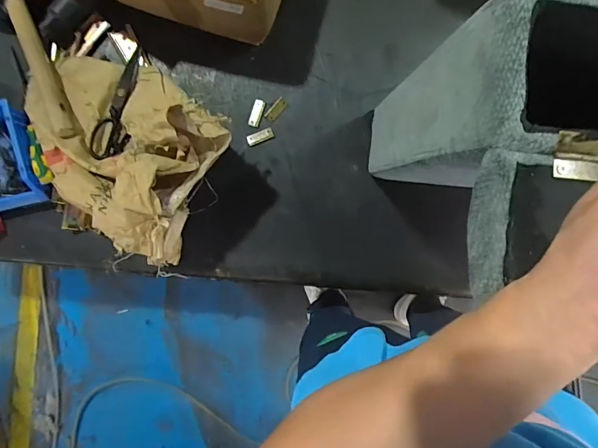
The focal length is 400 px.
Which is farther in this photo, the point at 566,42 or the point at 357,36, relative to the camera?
the point at 357,36

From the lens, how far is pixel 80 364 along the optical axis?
1.12 meters

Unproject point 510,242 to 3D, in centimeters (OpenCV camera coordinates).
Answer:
(16.3, 1.4, 30.8)

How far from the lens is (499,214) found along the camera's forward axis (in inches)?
12.13

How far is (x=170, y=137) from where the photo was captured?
0.55 m

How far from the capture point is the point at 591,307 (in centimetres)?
21.4

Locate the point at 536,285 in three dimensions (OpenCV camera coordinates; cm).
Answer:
(13.8, 3.6, 23.2)

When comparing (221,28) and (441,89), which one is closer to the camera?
(441,89)

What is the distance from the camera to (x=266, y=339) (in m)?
1.21

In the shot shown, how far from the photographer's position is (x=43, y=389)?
1084 mm

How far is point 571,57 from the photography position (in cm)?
51.5

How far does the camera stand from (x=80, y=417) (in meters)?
1.11

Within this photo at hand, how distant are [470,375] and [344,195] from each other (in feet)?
1.88

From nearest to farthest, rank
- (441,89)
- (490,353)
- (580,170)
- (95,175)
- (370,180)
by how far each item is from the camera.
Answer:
(490,353) < (580,170) < (441,89) < (95,175) < (370,180)

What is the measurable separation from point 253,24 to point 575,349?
0.63m

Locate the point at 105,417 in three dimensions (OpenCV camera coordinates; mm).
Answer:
(-565, 565, 1165)

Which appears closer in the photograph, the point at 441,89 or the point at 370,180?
the point at 441,89

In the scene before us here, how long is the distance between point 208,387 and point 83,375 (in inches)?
13.80

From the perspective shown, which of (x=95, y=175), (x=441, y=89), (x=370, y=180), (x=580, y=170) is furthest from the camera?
(x=370, y=180)

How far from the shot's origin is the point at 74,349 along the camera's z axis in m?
1.12

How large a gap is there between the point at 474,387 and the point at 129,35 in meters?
0.78

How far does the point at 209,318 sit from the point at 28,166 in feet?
2.16

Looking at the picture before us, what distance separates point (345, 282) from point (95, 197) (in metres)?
0.47
